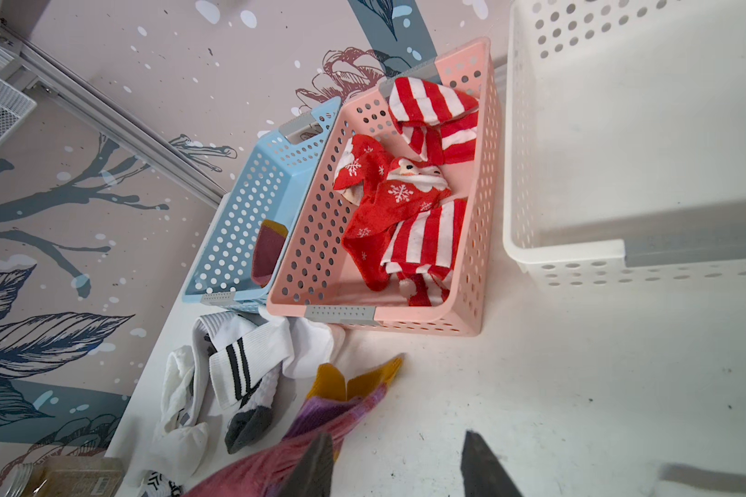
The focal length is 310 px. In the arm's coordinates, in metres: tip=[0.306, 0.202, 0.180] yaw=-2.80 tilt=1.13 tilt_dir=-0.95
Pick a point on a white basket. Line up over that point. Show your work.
White basket: at (669, 107)
Going straight down, the gripper lands at: (516, 474)
Gap right in the picture ≈ 0.185 m
Gap up in the picture ≈ 0.252 m
Picture right, in the arm's axes = (cos(yaw), sin(yaw)) = (cos(-2.80), sin(-2.80)) = (-0.942, -0.335)
Picture up, in the arm's axes = (-sin(yaw), cos(yaw)) = (0.335, -0.942)
Move = gap right × picture right + gap up × picture up = 0.185 × (-0.942, -0.335) + 0.252 × (0.335, -0.942) = (-0.090, -0.299) m
Goal = tip + move = (0.306, 0.202) + (-0.090, -0.299) = (0.216, -0.097) m
Distance to move = √((-0.090)² + (-0.299)²) = 0.312 m
Lined up before moving (within 0.02 m)? 0.312 ≥ 0.02, so no
